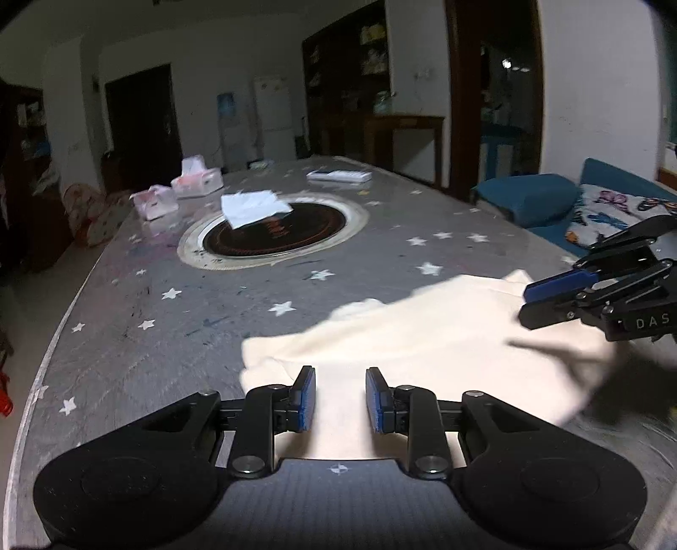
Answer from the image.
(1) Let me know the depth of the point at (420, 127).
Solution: 2.16 meters
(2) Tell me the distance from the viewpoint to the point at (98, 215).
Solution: 2.56 meters
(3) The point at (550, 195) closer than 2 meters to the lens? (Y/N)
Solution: Y
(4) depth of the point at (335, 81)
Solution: 3.51 meters
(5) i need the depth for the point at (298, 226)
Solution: 0.49 meters
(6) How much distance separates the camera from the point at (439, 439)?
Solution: 0.07 meters
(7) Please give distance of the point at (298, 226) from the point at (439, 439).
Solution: 0.45 meters
